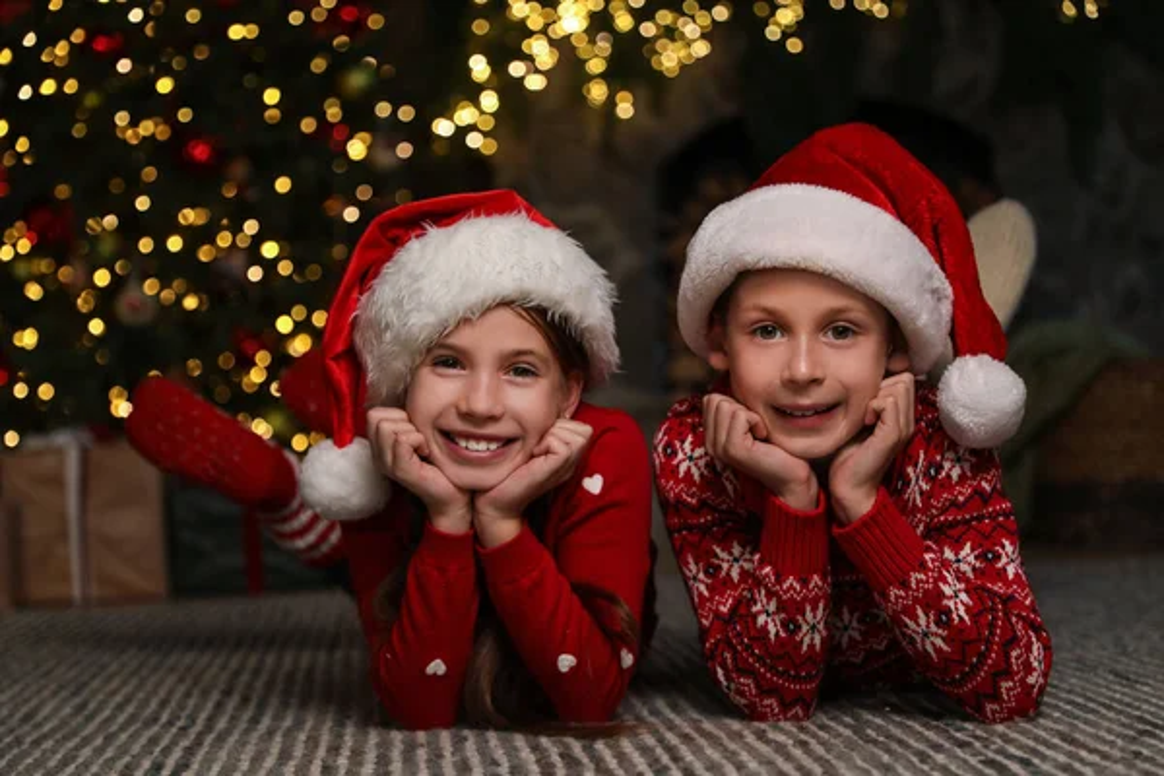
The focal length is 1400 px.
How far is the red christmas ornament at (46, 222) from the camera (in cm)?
245.3
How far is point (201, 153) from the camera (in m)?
2.457
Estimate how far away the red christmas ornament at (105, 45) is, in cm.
231.8
